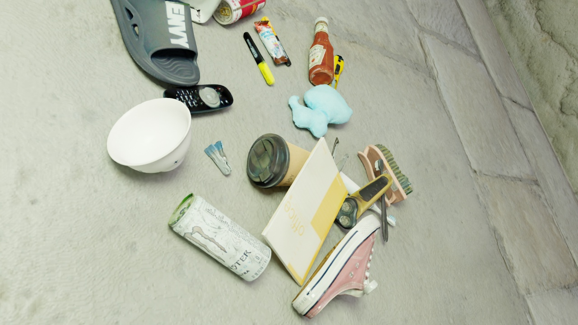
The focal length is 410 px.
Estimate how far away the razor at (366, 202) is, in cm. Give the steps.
Edge pixels: (388, 174), (340, 226)
Real size parallel to the image plane ≈ 14.1 cm
Size in pixels = √((388 - 340)² + (226 - 174)²) = 71 px
Distance from the camera = focal length · real size / size in pixels = 410 · 14.1 / 71 = 81.4 cm
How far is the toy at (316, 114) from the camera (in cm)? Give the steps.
Edge pixels: (294, 124), (342, 96)
Real size parallel to the image plane ≈ 12.0 cm
Size in pixels = √((342 - 294)² + (124 - 96)²) = 56 px
Distance from the camera = focal length · real size / size in pixels = 410 · 12.0 / 56 = 87.9 cm
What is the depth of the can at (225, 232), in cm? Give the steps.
Edge pixels: (177, 206), (264, 270)
Real size parallel to the image plane ≈ 15.3 cm
Size in pixels = √((264 - 177)² + (270 - 206)²) = 108 px
Distance from the camera = focal length · real size / size in pixels = 410 · 15.3 / 108 = 58.1 cm
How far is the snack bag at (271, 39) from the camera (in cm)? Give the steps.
Edge pixels: (259, 20), (282, 63)
Real size parallel to the image plane ≈ 10.5 cm
Size in pixels = √((282 - 259)² + (63 - 20)²) = 49 px
Distance from the camera = focal length · real size / size in pixels = 410 · 10.5 / 49 = 87.9 cm
